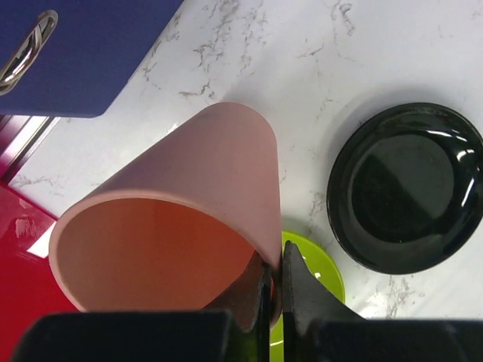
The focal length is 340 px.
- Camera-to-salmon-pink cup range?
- 181 mm.
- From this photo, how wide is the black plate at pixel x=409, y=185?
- 147 mm.
